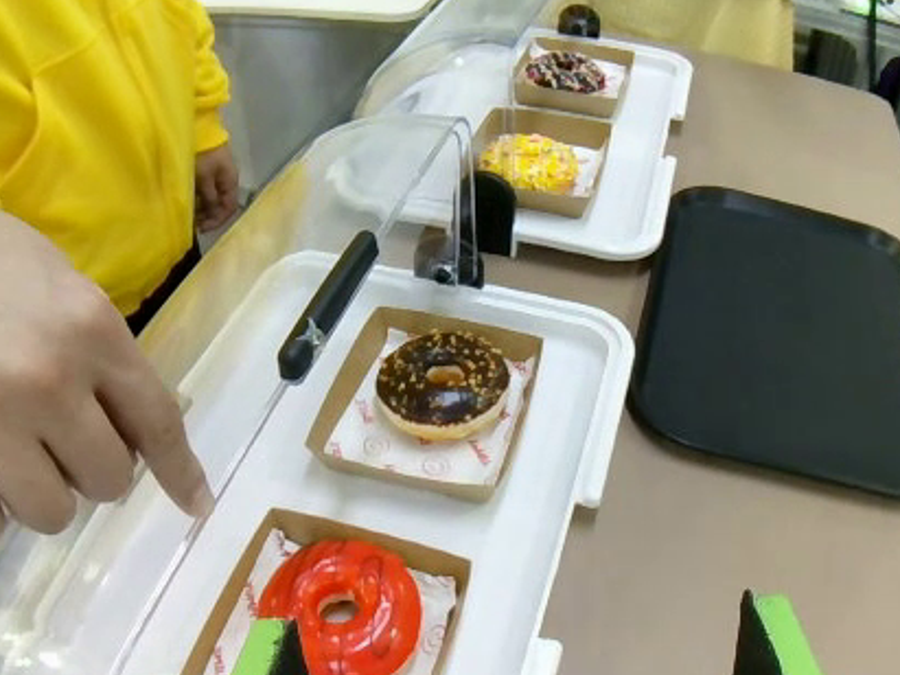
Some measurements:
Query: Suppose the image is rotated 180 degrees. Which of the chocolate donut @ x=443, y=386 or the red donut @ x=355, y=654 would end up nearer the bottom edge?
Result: The chocolate donut
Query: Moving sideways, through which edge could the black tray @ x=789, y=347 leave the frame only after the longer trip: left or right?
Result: Left
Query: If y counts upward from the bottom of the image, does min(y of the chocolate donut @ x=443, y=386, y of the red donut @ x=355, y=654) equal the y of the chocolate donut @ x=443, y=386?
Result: No
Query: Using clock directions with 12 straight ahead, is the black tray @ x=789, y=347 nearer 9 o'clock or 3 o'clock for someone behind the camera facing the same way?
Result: 3 o'clock
